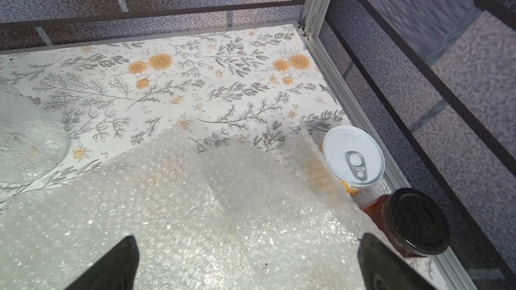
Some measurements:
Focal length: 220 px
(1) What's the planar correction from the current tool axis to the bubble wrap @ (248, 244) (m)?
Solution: right by 0.001 metres / down by 0.148 metres
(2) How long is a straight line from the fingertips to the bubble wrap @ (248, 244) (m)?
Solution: ~0.183 metres
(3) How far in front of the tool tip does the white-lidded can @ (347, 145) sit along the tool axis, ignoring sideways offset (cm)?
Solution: ~17.1 centimetres
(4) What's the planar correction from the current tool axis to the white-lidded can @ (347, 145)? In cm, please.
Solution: right by 12.3 centimetres / down by 6.0 centimetres
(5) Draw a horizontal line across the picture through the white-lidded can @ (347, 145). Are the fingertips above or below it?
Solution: below
